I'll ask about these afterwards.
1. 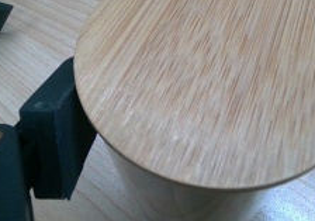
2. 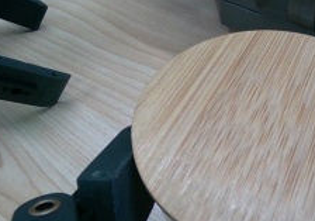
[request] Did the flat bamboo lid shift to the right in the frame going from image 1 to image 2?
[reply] Yes
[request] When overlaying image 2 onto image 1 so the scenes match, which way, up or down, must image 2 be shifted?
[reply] Up
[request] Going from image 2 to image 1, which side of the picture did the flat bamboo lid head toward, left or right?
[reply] Left
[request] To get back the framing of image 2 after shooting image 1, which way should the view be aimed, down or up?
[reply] Up
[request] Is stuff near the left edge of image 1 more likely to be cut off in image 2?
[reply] No
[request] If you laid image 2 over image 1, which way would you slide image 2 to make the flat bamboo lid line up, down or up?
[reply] Up
